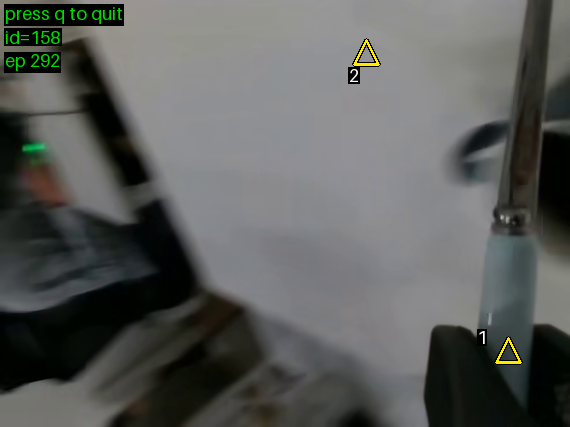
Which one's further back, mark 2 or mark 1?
mark 2
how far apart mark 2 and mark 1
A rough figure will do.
approx. 0.33 meters
